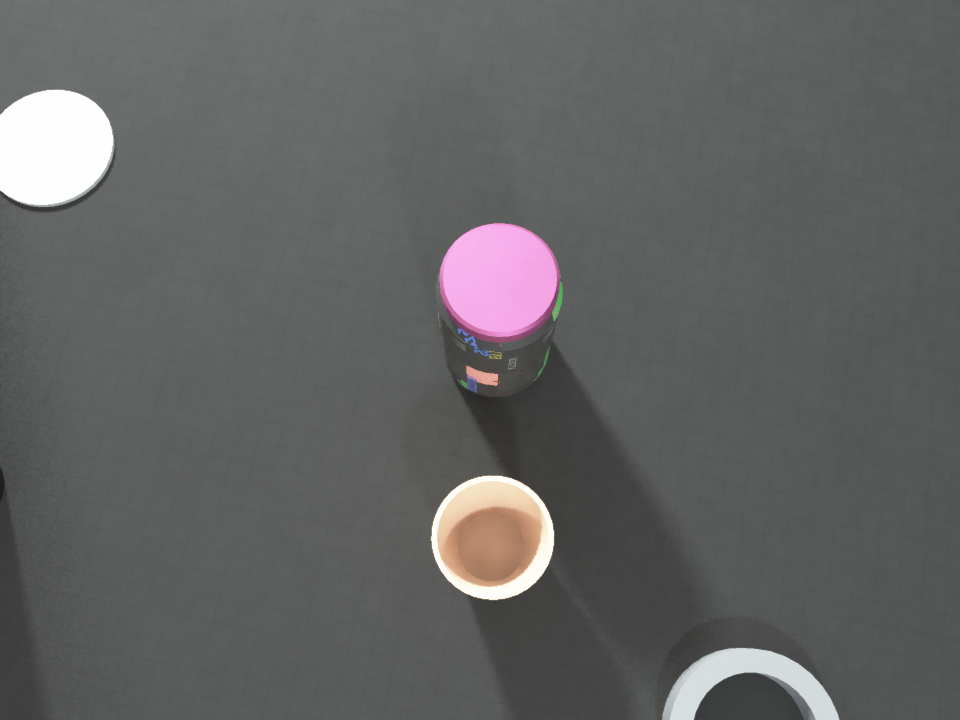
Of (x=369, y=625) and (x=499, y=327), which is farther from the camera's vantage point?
(x=369, y=625)

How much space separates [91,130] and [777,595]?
0.574 metres

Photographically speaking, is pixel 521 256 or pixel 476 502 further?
pixel 476 502

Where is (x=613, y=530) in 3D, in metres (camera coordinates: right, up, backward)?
(0.087, -0.111, -0.623)

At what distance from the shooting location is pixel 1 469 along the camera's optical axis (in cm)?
63.2

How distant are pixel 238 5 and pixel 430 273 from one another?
0.863 feet

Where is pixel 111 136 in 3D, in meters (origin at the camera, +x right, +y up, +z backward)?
(-0.267, 0.162, -0.694)

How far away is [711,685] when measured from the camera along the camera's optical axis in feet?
1.884

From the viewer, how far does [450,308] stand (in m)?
0.522

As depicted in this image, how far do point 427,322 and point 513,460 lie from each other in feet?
0.368

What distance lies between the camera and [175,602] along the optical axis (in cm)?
61.0

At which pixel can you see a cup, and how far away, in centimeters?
[492, 537], 61.7 centimeters

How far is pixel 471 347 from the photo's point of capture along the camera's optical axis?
0.541 meters

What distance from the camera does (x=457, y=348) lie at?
562 millimetres

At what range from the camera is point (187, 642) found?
23.75 inches

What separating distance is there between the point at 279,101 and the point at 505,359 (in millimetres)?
294

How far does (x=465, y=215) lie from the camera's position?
683 millimetres
